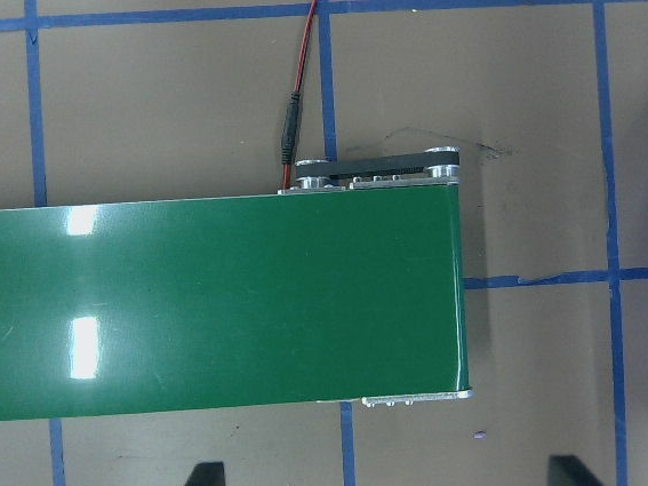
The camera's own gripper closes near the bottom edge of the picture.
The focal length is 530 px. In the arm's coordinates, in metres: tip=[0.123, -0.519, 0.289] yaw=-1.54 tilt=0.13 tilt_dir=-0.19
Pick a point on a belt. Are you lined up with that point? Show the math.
Belt: at (205, 296)
Where the gripper would land: (352, 364)
Error right in the picture ≈ -0.106 m
Error up in the picture ≈ 0.050 m
Picture right, in the arm's axes = (cos(yaw), sin(yaw)) = (cos(-1.54), sin(-1.54)) = (0.031, -1.000)
Picture up, in the arm's axes = (-sin(yaw), cos(yaw)) = (1.000, 0.031)
Move = error right × picture right + error up × picture up = -0.106 × (0.031, -1.000) + 0.050 × (1.000, 0.031) = (0.047, 0.108) m
Goal = tip + move = (0.123, -0.519) + (0.047, 0.108) = (0.170, -0.411) m
Length of the move = √(0.047² + 0.108²) = 0.118 m
Lined up (within 0.02 m)? 0.118 ≥ 0.02, so no
